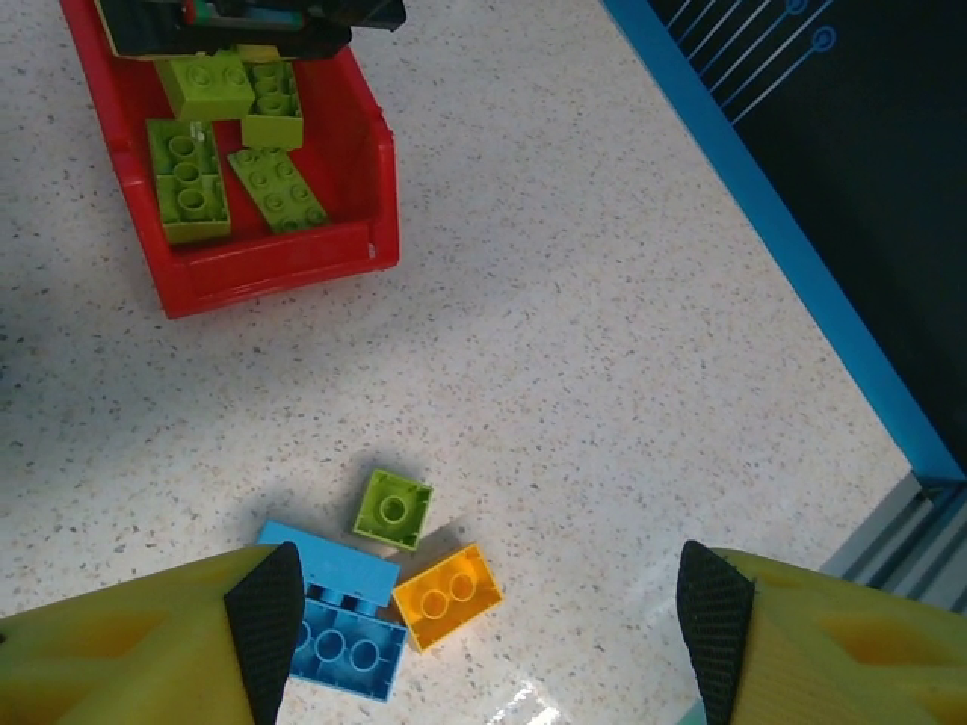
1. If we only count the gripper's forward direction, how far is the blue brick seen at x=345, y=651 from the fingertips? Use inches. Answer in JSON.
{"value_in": 4}
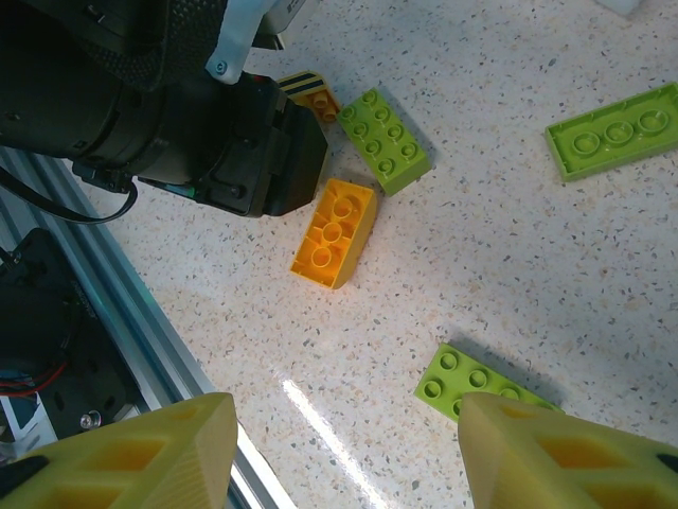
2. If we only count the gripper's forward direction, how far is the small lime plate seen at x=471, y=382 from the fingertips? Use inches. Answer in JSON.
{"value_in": 3}
